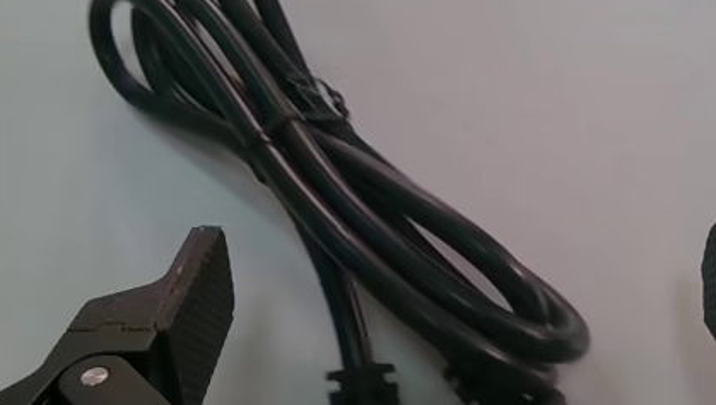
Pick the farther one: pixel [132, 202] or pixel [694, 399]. pixel [132, 202]
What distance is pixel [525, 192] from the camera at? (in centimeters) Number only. 19.8
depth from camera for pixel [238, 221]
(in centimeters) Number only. 21.2
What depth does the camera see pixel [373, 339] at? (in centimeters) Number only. 18.5
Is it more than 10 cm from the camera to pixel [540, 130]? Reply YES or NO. YES
